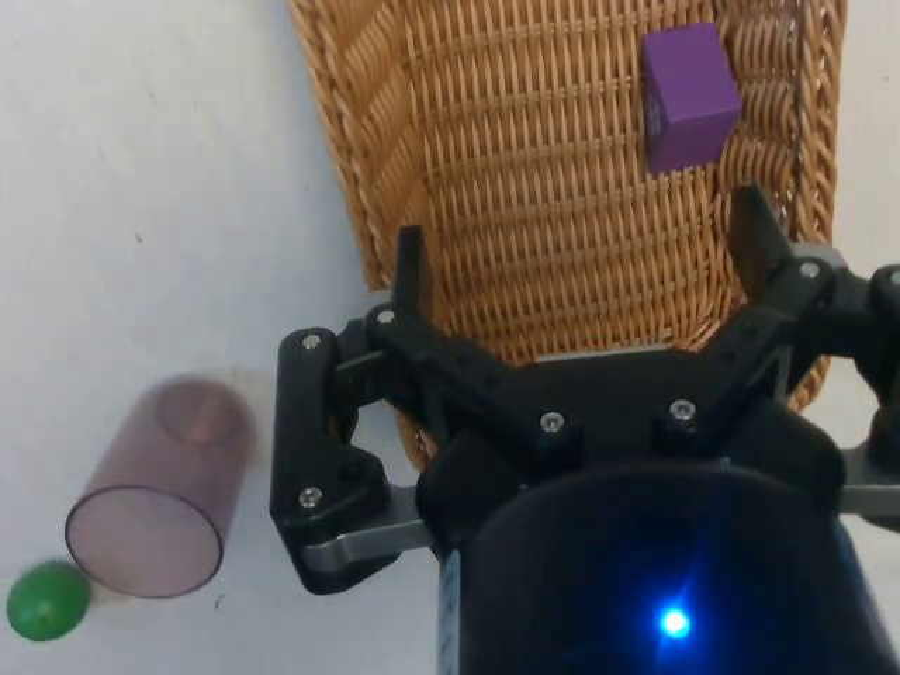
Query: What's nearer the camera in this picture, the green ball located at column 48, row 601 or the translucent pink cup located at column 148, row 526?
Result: translucent pink cup
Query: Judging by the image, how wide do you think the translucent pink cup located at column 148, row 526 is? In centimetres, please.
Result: 6.7
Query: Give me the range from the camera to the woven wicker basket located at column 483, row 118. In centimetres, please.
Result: 37.0
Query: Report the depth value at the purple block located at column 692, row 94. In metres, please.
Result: 0.343
